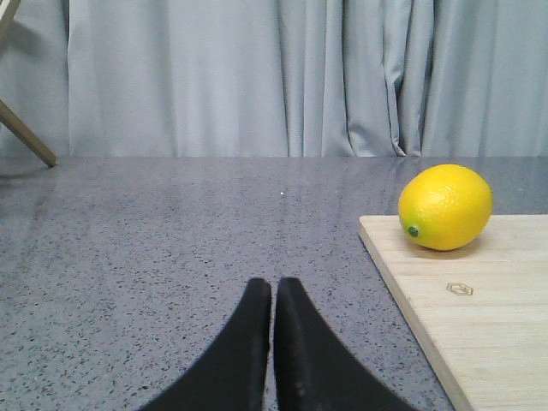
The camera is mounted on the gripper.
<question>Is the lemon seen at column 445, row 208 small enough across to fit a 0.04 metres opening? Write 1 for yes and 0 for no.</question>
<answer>0</answer>
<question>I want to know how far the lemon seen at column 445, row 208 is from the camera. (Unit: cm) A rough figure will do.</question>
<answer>32</answer>
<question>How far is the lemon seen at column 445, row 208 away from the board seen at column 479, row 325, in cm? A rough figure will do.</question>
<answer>9</answer>
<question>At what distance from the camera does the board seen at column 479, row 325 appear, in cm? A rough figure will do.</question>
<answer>26</answer>
